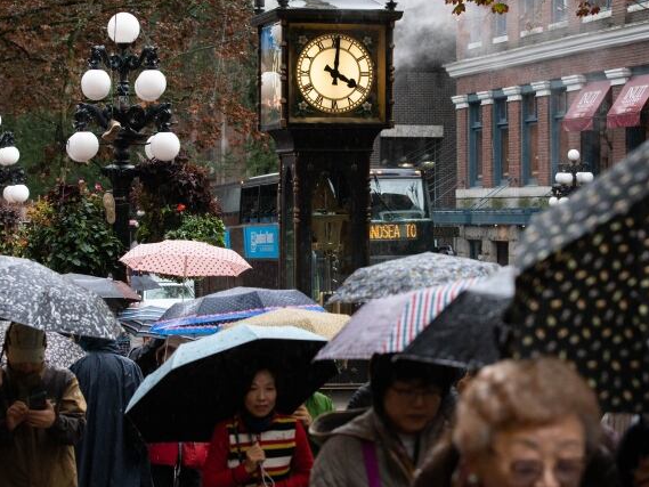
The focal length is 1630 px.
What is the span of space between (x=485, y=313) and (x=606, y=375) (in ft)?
3.08

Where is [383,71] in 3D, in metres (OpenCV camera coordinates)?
(0.48, -1.39, 13.15)

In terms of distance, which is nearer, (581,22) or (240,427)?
(240,427)

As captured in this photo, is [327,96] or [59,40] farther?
[59,40]

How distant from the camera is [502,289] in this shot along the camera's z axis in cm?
394

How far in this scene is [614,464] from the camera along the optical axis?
3872 millimetres

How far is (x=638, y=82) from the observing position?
142 feet

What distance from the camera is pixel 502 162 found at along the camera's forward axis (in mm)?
52858

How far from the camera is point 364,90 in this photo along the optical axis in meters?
13.2

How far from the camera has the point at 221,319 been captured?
1088cm

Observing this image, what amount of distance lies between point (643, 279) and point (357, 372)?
32.0ft

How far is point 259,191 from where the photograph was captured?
3940cm

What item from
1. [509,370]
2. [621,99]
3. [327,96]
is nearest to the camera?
[509,370]

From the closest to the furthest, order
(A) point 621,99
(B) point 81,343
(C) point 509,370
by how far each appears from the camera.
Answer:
(C) point 509,370
(B) point 81,343
(A) point 621,99

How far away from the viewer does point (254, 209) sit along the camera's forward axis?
39802mm

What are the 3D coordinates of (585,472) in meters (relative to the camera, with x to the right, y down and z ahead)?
(0.61, 0.53, 3.79)

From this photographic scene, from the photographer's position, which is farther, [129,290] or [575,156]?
[575,156]

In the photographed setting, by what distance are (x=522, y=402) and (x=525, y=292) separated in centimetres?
27

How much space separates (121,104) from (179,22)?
13702 millimetres

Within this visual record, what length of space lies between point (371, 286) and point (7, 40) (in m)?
24.4

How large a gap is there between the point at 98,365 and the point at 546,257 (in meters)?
6.68

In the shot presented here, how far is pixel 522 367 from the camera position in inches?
131

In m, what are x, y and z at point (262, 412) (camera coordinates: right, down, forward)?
(-0.26, 0.70, 6.79)
